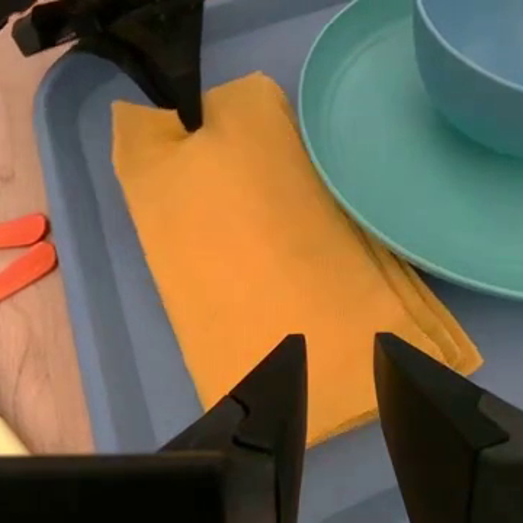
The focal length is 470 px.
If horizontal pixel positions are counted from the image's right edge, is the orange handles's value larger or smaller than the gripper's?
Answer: Larger
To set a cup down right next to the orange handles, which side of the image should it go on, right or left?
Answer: Left
